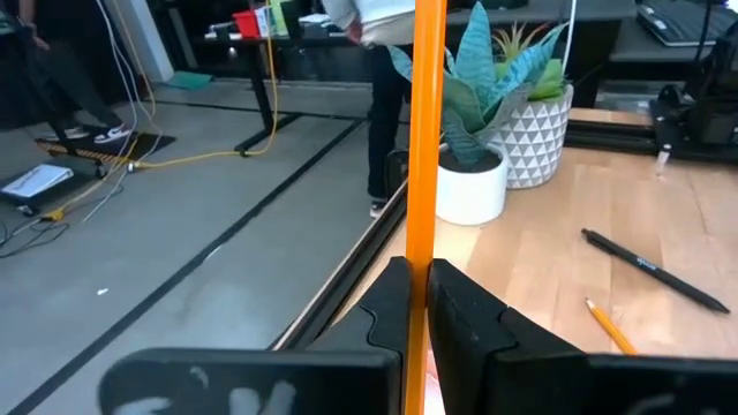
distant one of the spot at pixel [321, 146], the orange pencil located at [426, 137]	the spot at pixel [321, 146]
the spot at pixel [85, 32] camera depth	3.43m
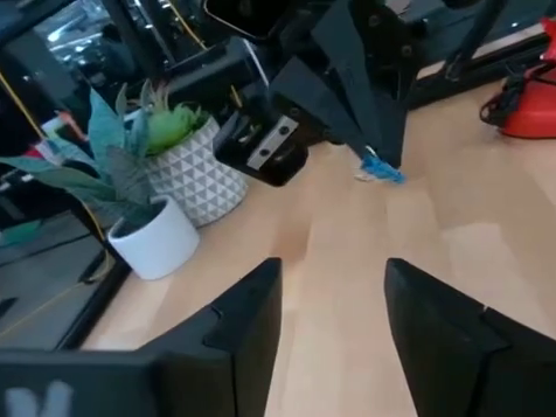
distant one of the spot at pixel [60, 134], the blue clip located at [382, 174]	the spot at pixel [60, 134]
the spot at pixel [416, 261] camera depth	0.33m
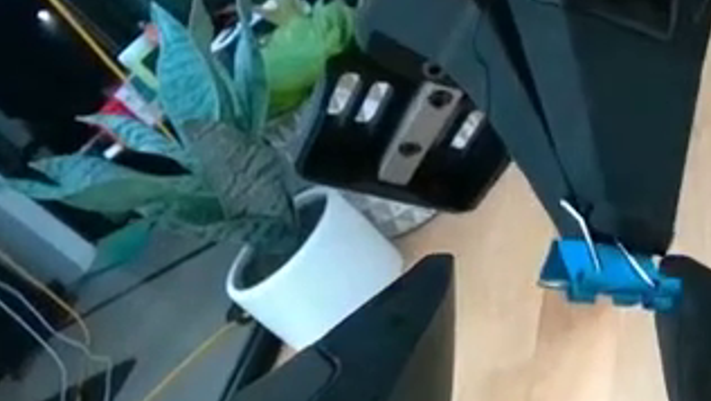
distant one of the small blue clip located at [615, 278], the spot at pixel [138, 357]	the spot at pixel [138, 357]
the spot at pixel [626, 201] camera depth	0.10m
